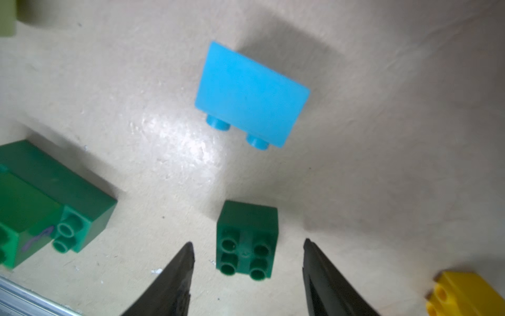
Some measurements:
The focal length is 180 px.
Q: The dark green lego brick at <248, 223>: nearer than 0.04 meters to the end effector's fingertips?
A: yes
